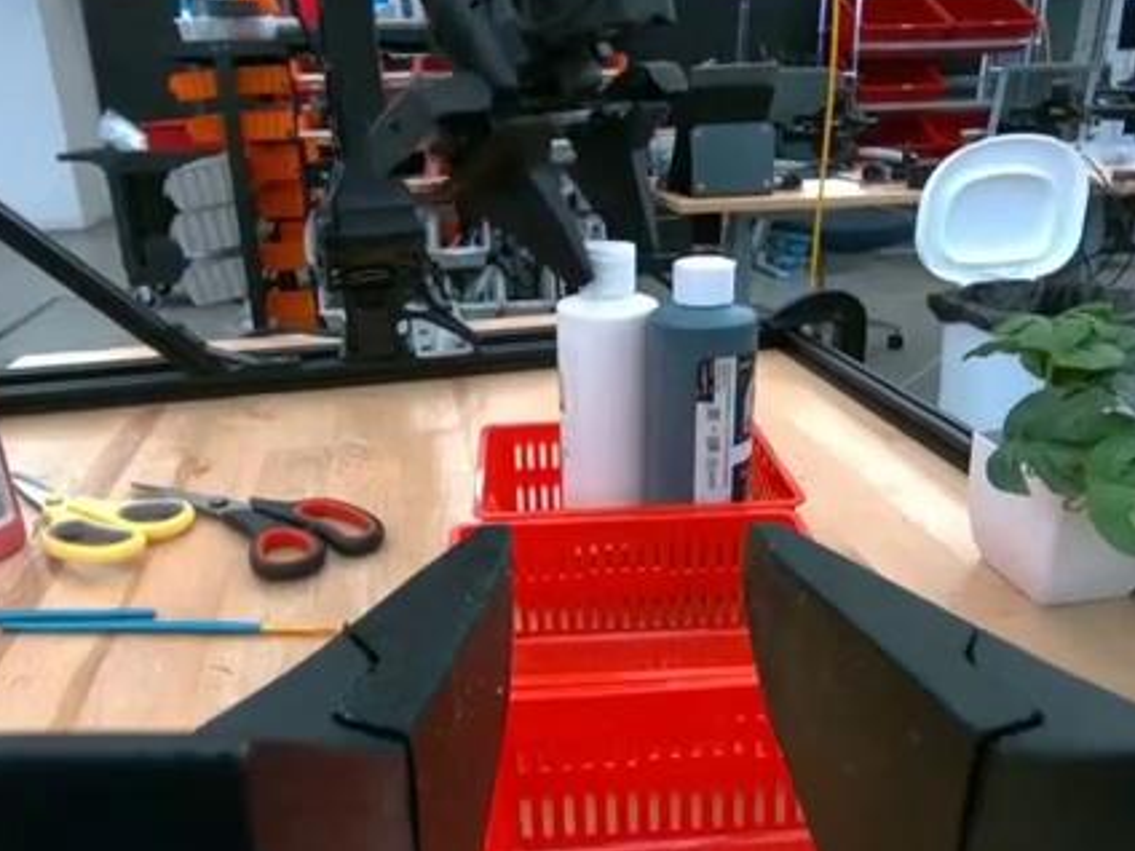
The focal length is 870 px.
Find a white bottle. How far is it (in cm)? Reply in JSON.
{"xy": [600, 314], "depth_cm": 38.5}
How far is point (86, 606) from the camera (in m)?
0.434
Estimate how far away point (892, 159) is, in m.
2.591
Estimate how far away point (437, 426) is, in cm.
64.9
